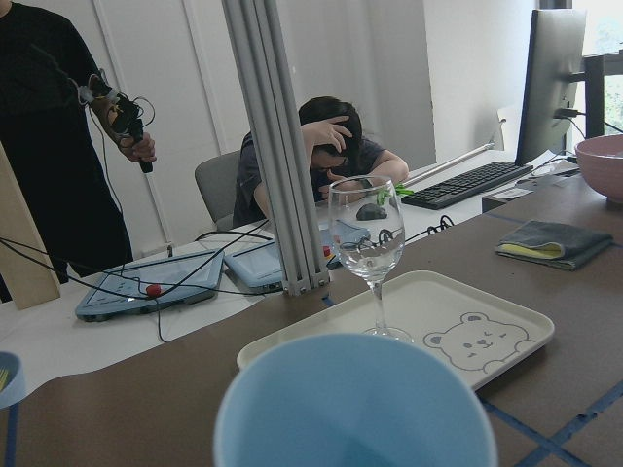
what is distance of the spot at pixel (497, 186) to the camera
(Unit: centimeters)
132.7 centimeters
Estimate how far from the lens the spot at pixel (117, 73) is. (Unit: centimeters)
218.6 centimeters
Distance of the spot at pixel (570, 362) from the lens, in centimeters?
44.9 centimeters
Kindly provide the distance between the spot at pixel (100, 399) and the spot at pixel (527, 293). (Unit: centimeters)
52.9 centimeters
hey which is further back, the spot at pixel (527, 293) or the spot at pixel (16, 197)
The spot at pixel (16, 197)
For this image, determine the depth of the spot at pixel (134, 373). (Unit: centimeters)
54.7 centimeters
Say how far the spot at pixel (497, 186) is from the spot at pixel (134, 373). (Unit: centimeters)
113.1 centimeters
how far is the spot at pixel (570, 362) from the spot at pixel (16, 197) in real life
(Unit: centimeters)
107.0 centimeters
